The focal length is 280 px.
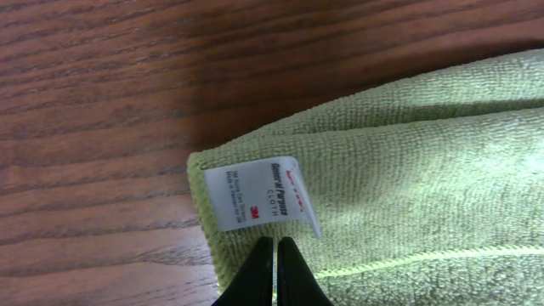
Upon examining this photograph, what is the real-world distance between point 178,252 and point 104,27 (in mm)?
97

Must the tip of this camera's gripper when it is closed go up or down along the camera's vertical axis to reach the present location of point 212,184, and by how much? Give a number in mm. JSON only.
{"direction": "up", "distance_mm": 25}

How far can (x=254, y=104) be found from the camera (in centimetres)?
11.2

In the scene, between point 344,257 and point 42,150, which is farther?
point 42,150

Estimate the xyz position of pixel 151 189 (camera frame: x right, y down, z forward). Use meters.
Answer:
(-0.052, 0.016, 0.118)

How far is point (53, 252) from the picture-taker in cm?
12.3

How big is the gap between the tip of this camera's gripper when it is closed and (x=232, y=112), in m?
0.055

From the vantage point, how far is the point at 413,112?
86 millimetres

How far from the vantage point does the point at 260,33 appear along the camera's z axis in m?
0.107

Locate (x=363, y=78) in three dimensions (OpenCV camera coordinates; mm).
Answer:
(36, -30, 110)

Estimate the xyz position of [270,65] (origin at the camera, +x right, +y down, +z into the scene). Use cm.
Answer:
(-0.1, -3.5, 10.9)

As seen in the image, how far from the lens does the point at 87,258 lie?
123 mm

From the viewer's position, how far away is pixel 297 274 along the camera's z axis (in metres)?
0.067

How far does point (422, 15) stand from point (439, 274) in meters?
0.097

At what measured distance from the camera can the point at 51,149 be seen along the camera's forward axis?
115 mm

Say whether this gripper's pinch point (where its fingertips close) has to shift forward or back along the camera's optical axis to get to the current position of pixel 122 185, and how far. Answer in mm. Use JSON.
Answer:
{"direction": "forward", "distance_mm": 22}

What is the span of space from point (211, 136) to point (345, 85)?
5.8 centimetres

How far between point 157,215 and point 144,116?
0.141ft

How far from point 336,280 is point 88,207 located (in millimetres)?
107

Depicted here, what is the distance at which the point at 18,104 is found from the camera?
11.2cm

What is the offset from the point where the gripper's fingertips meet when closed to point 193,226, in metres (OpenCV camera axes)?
(-0.034, -0.002, 0.025)

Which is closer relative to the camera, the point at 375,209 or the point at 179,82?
the point at 375,209

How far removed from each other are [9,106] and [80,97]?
0.029m

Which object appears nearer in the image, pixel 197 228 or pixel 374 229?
pixel 374 229

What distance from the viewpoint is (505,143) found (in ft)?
0.267
